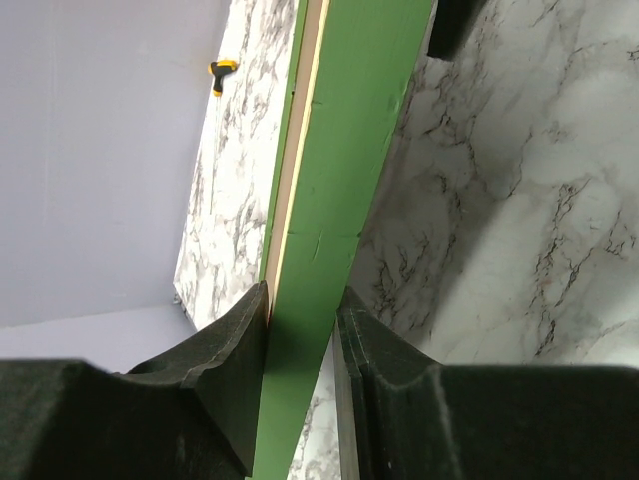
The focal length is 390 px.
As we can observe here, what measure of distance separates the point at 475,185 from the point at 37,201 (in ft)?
2.214

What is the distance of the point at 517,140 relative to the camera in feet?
0.959

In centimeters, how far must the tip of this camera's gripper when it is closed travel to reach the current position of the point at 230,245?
52.6

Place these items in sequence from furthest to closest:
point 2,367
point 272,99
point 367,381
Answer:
point 272,99 > point 367,381 > point 2,367

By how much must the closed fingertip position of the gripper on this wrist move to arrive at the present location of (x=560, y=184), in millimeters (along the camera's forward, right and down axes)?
(122, 173, -61)

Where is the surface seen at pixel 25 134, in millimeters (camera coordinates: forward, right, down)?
(579, -445, -165)

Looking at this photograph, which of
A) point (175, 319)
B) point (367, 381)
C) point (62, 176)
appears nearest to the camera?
point (367, 381)

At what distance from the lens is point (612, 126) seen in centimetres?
24.8

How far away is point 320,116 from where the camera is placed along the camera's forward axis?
83mm

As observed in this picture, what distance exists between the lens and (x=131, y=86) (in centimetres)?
62.7

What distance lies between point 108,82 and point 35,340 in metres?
0.483

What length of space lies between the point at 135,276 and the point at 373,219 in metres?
0.616

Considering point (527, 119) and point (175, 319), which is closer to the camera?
point (527, 119)

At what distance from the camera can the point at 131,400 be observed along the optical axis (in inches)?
1.65

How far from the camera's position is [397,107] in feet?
0.276

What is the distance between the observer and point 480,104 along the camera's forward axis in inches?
12.33

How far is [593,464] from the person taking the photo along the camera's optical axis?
29 millimetres

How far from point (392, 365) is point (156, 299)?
0.900 m

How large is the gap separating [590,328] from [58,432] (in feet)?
1.014

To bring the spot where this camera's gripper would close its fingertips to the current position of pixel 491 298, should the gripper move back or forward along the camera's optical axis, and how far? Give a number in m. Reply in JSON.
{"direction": "forward", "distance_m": 0.164}

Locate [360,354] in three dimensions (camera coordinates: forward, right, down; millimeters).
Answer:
(81, 8, 23)

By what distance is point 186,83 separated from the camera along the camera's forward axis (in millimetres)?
673

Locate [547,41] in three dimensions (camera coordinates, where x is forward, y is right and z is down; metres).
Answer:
(0.274, 0.160, -0.144)

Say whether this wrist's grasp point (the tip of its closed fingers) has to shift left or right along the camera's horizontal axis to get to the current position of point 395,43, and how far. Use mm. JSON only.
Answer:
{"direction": "right", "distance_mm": 21}

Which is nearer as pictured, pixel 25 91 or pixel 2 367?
pixel 2 367

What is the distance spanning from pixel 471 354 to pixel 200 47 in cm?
63.1
